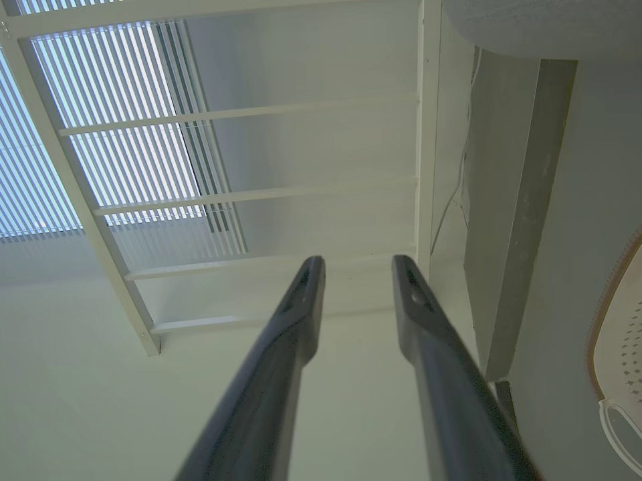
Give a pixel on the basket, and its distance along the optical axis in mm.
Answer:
(628,347), 385 mm

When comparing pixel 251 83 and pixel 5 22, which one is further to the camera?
pixel 251 83

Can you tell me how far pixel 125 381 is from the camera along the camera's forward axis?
1096mm

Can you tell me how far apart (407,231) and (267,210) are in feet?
1.545

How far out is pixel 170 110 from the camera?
82.7 centimetres

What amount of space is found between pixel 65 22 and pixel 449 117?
907 mm

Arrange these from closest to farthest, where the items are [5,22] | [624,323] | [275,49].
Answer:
1. [624,323]
2. [5,22]
3. [275,49]

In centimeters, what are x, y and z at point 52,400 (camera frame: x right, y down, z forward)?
(-86.9, 51.9, 109.5)

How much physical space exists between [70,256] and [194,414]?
0.735m

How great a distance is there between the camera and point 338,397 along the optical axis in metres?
0.976

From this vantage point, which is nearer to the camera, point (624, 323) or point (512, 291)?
point (624, 323)

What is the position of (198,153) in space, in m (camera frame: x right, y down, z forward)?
(-0.314, -0.226, 0.874)

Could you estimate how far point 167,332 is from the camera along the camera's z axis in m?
1.119

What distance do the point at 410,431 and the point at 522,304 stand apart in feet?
1.595

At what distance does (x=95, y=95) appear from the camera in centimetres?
80.7

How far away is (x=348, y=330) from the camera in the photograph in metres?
1.025

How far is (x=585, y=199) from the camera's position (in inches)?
22.26

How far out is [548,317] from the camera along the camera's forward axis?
28.40 inches
